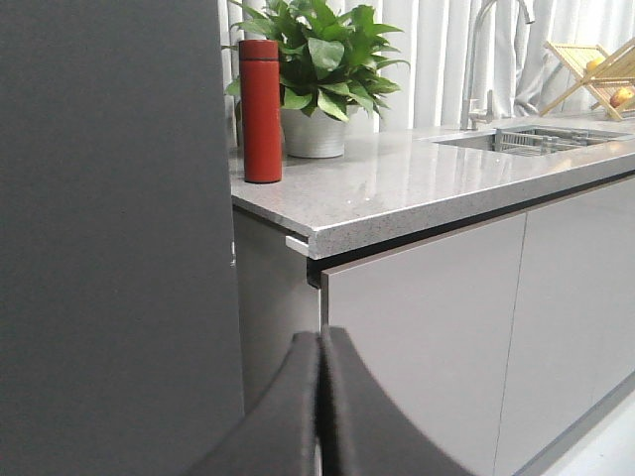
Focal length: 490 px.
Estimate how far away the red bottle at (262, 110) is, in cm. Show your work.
Physical size ≈ 6.7 cm
Edges: (242, 112), (278, 110)
Apparent size = √((278 − 242)² + (112 − 110)²) = 36 px
Depth = focal length × physical size ÷ apparent size = 490 × 6.7 ÷ 36 = 91.2 cm
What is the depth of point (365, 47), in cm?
108.4
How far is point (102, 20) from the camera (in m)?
0.397
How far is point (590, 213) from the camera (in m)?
1.122
